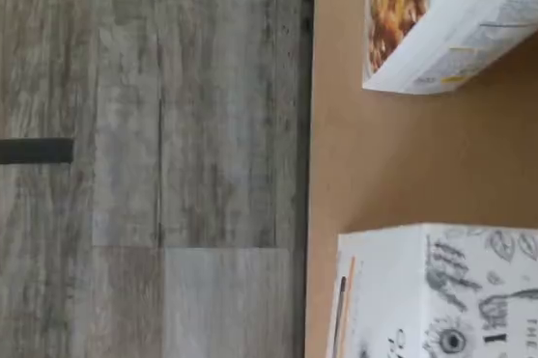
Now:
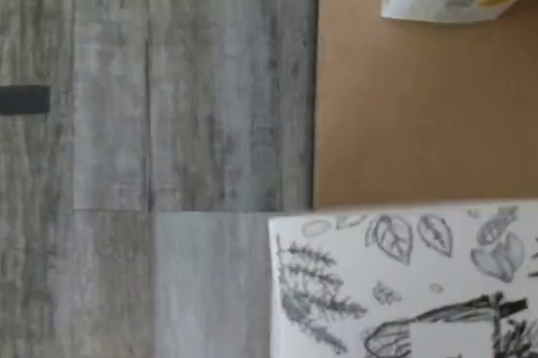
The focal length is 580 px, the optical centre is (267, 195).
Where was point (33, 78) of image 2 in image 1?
[59, 132]
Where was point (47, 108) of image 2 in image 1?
[71, 158]
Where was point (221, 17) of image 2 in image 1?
[224, 83]
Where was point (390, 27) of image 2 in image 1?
[370, 97]
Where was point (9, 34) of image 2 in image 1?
[38, 94]
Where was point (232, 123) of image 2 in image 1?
[232, 172]
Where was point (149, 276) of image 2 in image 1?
[157, 305]
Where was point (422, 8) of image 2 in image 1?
[396, 83]
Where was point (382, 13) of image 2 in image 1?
[363, 86]
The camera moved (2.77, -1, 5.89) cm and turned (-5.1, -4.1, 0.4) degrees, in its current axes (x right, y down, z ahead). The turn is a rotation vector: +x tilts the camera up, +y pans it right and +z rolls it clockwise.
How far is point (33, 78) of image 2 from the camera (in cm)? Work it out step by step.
Same point in image 1: (59, 132)
Lens distortion: small
Without the rotation = (59, 132) rotated by (5.1, 4.1, -0.4) degrees = (102, 82)
Shift in x = 102 - 33 = 69 px
Pixels from centre = 102 - 267 = -165 px
Depth = (focal length * move right - pixels from centre * move ahead) / shift = (580 * 2.77 - (-165) * 5.89) / 69 = (1606.6 - (-971.85)) / 69 = 2578.45 / 69 = 37.4 cm
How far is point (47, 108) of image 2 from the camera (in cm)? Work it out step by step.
Same point in image 1: (71, 158)
Lens distortion: small
Without the rotation = (71, 158) rotated by (5.1, 4.1, -0.4) degrees = (114, 108)
Shift in x = 114 - 47 = 67 px
Pixels from centre = 114 - 267 = -153 px
Depth = (focal length * move right - pixels from centre * move ahead) / shift = (580 * 2.77 - (-153) * 5.89) / 67 = (1606.6 - (-901.17)) / 67 = 2507.77 / 67 = 37.4 cm
